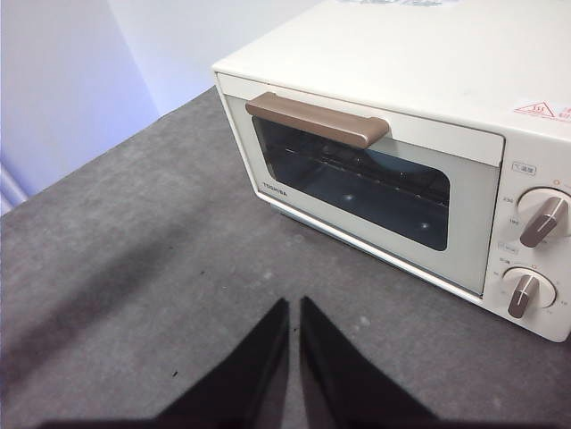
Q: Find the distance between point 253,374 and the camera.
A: 7.9cm
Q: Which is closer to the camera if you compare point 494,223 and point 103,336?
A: Point 494,223
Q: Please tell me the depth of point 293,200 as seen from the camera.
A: 46.1cm
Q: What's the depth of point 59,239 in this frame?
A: 59.2cm
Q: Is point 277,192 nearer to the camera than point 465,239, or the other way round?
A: Point 465,239
